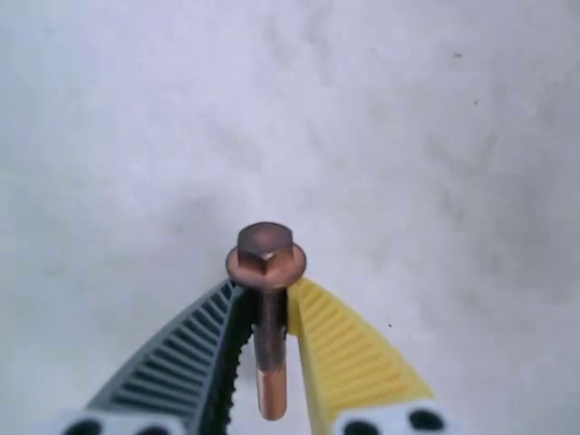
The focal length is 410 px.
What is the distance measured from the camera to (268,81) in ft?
0.447

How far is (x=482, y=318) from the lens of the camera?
0.483 feet

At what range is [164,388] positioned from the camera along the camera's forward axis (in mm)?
83

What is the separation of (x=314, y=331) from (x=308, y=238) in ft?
0.160

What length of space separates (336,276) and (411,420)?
0.251 feet

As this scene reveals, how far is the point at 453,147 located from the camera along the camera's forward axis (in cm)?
13.5

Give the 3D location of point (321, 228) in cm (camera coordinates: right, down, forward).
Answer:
(1.0, 0.3, 14.5)

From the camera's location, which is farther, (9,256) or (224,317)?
(9,256)

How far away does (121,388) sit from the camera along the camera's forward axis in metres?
0.083

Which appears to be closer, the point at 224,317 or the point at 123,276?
the point at 224,317

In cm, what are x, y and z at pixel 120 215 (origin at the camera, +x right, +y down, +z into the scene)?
(-6.3, -0.2, 15.0)

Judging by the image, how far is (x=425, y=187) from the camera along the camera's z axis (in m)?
0.139

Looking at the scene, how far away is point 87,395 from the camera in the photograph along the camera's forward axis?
0.555ft

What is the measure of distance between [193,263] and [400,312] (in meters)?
0.078

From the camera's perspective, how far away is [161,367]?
88 mm

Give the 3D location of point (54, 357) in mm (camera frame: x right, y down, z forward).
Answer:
(-96, 56, 166)

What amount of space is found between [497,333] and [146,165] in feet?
0.458

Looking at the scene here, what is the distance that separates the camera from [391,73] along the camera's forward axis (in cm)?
13.2

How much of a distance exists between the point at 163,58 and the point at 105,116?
1.16 inches

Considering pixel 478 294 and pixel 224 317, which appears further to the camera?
pixel 478 294

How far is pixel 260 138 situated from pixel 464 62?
69 millimetres
